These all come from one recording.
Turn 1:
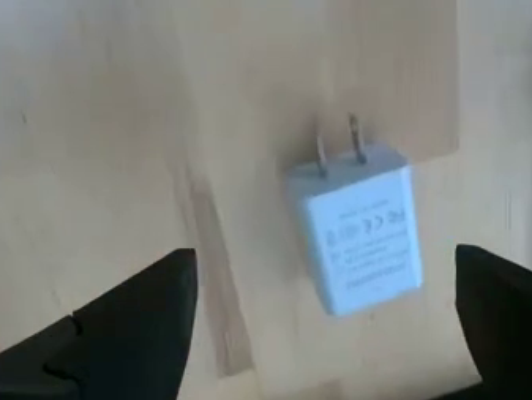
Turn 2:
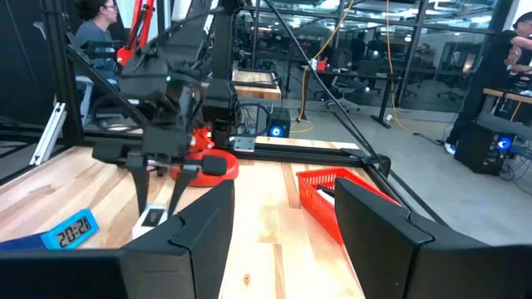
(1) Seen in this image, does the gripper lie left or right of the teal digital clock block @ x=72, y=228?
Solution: Right
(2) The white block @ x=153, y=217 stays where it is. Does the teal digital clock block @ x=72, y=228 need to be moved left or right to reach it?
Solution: Right
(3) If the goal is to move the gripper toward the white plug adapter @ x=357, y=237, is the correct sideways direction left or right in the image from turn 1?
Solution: Right
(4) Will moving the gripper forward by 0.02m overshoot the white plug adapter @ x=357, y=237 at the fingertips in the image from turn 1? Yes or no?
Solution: No
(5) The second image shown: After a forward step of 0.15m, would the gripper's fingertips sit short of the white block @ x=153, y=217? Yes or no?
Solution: Yes
